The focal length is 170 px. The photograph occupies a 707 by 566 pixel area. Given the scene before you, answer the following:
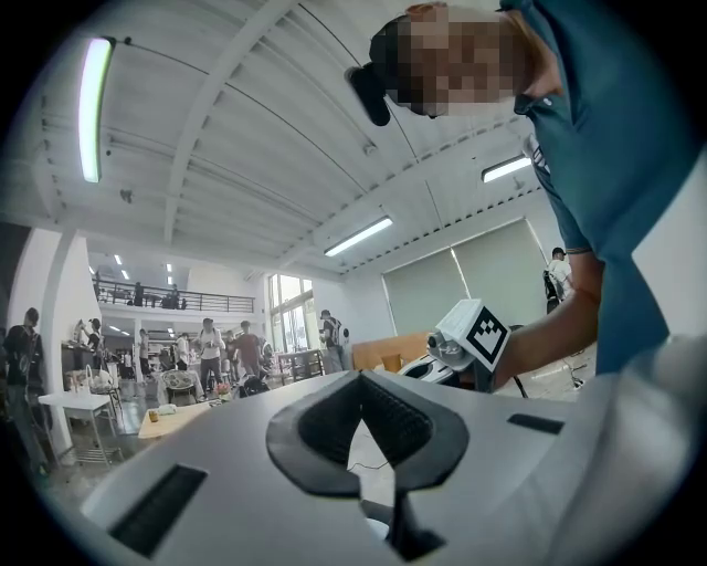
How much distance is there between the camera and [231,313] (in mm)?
4944

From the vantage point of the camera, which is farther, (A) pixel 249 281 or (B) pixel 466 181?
(A) pixel 249 281

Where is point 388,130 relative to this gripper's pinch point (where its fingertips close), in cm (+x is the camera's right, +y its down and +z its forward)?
(30.6, -146.9, 108.6)

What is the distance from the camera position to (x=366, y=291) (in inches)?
162.82

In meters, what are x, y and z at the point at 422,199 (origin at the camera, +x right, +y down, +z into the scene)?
(1.016, -1.267, 2.218)

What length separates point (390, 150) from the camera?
1.41m

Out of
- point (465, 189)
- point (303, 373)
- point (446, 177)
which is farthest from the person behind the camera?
point (303, 373)

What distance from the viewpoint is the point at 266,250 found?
268.1cm

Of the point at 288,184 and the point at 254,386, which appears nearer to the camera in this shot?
the point at 254,386

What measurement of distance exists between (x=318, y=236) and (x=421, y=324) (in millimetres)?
2761

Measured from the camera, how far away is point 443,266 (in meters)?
3.27

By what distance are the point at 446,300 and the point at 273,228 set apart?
135.41 inches

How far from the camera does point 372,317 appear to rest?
4.00m

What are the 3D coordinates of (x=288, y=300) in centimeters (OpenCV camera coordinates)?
(-209.7, 49.7, 514.5)

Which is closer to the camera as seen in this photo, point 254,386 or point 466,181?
point 254,386

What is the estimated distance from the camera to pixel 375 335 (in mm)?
3934

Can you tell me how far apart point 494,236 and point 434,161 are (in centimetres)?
227.1

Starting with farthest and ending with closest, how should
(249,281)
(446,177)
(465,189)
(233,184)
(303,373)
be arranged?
(249,281), (303,373), (465,189), (446,177), (233,184)

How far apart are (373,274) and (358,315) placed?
1114 millimetres

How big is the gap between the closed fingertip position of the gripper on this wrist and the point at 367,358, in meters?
4.10

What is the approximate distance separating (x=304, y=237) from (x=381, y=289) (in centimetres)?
216.6

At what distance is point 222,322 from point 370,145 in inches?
247.89

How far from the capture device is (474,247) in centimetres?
292.0

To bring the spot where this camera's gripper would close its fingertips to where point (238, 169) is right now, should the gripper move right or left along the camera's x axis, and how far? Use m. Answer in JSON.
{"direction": "left", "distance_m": 1.134}

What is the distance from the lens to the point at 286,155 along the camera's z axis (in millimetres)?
1264

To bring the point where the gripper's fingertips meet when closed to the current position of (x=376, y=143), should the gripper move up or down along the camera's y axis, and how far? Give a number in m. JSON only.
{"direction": "up", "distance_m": 1.415}

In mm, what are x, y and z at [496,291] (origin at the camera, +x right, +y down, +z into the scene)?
(2766, 127, 2663)
